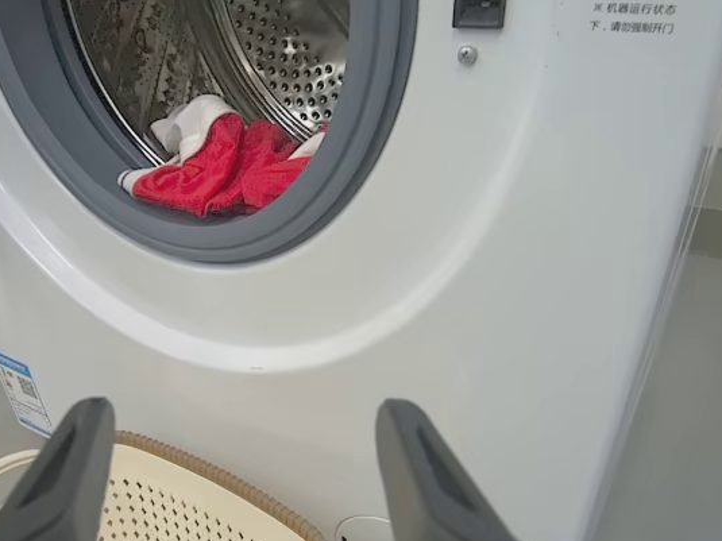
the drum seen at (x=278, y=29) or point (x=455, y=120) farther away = drum seen at (x=278, y=29)
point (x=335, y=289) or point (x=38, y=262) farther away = point (x=38, y=262)
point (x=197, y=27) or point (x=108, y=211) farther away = point (x=197, y=27)
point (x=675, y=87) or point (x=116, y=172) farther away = point (x=116, y=172)
